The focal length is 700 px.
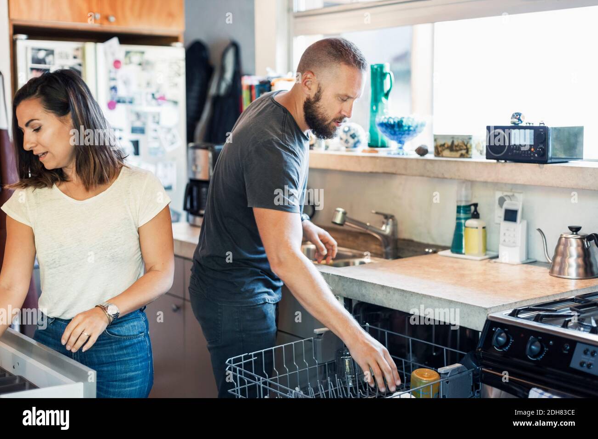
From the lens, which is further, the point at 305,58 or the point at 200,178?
the point at 200,178

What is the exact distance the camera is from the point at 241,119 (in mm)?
2146

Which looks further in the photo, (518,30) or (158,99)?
(158,99)

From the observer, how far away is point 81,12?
3.46 metres

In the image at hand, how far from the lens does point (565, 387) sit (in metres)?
1.51

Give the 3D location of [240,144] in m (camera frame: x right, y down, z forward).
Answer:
(-0.16, -0.20, 1.92)

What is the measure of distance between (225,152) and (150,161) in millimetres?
1822

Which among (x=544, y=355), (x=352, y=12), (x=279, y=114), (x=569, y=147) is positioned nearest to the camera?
(x=544, y=355)

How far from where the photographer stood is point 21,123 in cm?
173

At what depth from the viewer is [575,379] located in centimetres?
148

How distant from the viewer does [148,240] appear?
5.86 feet

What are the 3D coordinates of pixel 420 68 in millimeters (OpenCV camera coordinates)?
(518, -643, 3000)

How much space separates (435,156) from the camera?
106 inches

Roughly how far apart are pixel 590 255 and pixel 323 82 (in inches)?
39.6

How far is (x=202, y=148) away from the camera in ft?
11.0

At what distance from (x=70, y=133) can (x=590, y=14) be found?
178cm

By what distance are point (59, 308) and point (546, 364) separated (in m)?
1.17

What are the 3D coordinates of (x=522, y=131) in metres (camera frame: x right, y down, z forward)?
(0.73, -0.29, 2.31)

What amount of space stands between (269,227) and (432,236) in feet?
4.00

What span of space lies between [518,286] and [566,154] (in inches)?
20.1

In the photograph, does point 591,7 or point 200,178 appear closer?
point 591,7

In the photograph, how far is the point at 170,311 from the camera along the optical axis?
10.3 feet

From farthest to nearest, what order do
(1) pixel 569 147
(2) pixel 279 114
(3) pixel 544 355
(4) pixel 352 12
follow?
(4) pixel 352 12 > (1) pixel 569 147 > (2) pixel 279 114 > (3) pixel 544 355
